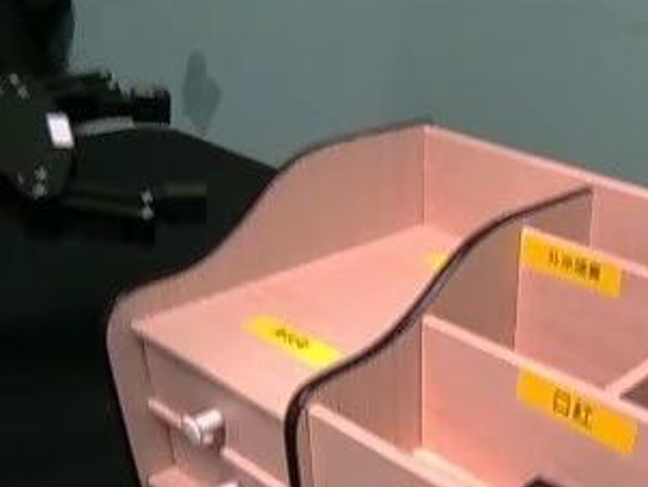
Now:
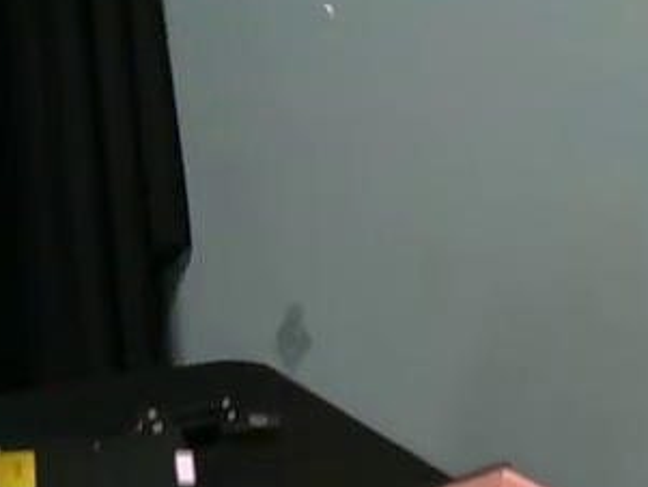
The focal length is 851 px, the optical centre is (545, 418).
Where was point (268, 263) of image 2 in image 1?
[157, 7]
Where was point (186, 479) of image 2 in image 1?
[62, 141]
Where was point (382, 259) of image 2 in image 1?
out of view
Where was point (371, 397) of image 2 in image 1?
[291, 142]
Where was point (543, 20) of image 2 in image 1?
out of view
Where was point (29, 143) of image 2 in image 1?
out of view
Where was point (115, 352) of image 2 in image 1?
hidden
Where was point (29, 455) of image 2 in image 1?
out of view
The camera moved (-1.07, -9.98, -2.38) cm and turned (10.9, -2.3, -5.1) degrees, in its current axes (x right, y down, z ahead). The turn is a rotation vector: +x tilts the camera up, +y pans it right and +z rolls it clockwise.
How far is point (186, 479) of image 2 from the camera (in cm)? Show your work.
Match in image 1: (62, 141)
Lens distortion: small
Corrected for the turn = (62, 141) rotated by (-10.9, 2.3, 5.1) degrees = (144, 278)
Shift in y = 278 - 479 = -201 px
Pixels from centre = 278 - 418 = -140 px
Depth = (focal length * move down - pixels from centre * move ahead) / shift = (851 * (-9.98) - (-140) * (-2.38)) / (-201) = (-8492.98 - 333.2) / (-201) = -8826.18 / (-201) = 43.9 cm
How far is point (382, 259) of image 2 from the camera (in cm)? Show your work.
Match in image 1: out of view, so can't triangulate
Estimated depth ~ 78.6 cm
